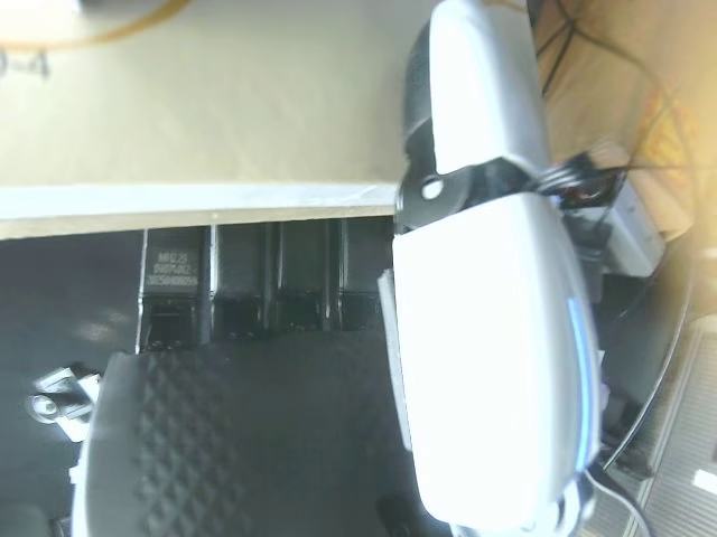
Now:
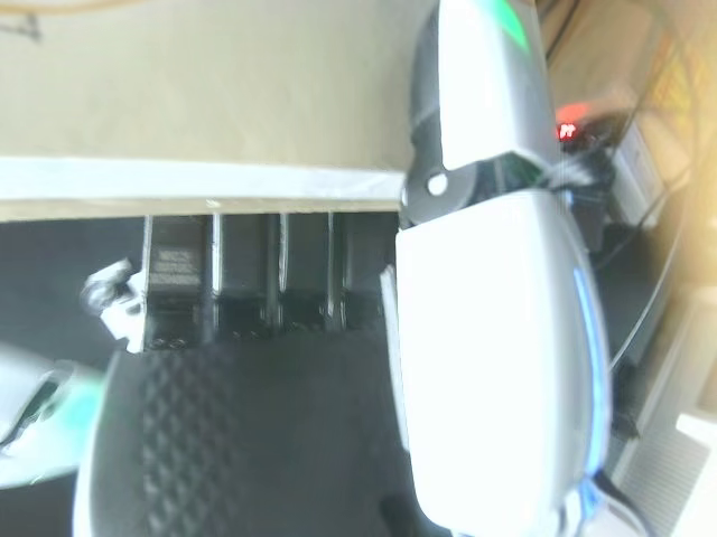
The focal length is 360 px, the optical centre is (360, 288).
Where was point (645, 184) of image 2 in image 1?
[642, 238]
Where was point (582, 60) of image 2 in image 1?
[569, 116]
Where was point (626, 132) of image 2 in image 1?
[619, 190]
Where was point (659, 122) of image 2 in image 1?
[651, 179]
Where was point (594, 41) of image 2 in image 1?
[580, 96]
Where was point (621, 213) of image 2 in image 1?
[619, 264]
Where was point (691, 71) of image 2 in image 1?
[680, 124]
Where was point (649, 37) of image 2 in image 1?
[635, 93]
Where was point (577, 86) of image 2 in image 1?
[566, 142]
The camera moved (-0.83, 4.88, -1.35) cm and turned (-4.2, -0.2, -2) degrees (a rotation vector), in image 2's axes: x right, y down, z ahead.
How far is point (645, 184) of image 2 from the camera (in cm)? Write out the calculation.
Match in image 1: (642, 238)
Lens distortion: too large to triangulate
Depth ~ 41.0 cm
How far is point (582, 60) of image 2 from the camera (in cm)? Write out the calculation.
Match in image 1: (569, 116)
Lens distortion: too large to triangulate
Depth ~ 42.6 cm
